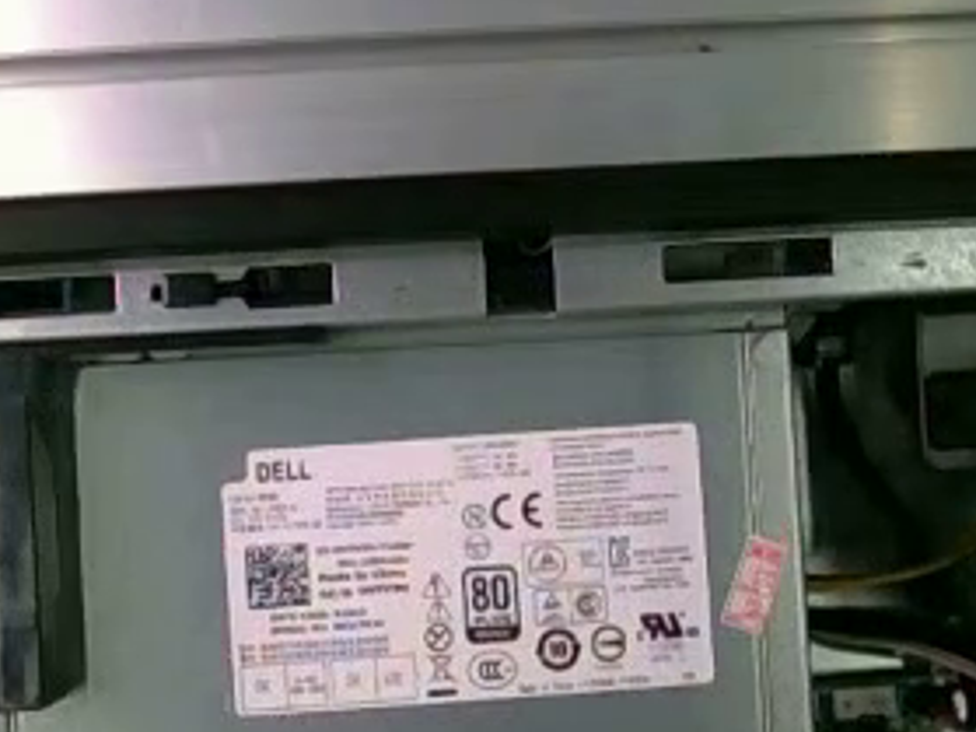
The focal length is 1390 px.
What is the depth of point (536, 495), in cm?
22.4
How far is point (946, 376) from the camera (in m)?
0.230
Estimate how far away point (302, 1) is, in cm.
38.3
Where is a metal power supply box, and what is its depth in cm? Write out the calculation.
Location: (488, 642)
Edge pixels: (86, 600), (799, 561)
Apparent size = √((799 − 86)² + (600 − 561)²) = 714 px
Physical size ≈ 11.5 cm
Distance from the camera = focal length × physical size ÷ apparent size = 1390 × 11.5 ÷ 714 = 22.4 cm
